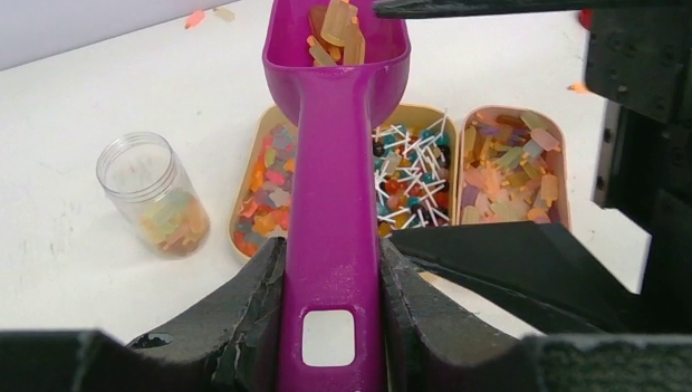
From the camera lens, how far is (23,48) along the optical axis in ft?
1.969

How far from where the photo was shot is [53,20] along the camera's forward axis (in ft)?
1.923

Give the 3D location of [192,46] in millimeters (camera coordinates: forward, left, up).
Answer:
(623, 200, 195)

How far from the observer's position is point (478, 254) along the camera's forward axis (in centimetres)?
19.0

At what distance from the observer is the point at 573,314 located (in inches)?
6.32

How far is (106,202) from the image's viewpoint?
1.657ft

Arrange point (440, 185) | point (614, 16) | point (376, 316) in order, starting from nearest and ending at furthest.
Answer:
point (376, 316) < point (614, 16) < point (440, 185)

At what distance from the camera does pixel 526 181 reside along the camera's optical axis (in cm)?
49.2

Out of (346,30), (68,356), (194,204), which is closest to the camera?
(68,356)

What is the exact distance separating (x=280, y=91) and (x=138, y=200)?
0.250 m

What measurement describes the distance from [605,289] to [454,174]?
0.301 meters

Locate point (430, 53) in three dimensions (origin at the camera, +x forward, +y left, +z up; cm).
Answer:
(60.8, -10.6, 18.0)

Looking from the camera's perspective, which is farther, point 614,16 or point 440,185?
point 440,185

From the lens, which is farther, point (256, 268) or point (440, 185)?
point (440, 185)

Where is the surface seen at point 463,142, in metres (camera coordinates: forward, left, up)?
(0.478, -0.116, 0.053)

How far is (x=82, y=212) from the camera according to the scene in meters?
0.499

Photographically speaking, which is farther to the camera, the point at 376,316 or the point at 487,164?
the point at 487,164

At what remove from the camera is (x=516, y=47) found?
60.9cm

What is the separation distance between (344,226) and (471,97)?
1.611 ft

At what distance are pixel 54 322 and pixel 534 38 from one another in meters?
0.626

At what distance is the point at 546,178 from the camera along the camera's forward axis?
1.559ft

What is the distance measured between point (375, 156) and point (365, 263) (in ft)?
1.312

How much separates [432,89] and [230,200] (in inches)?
10.59
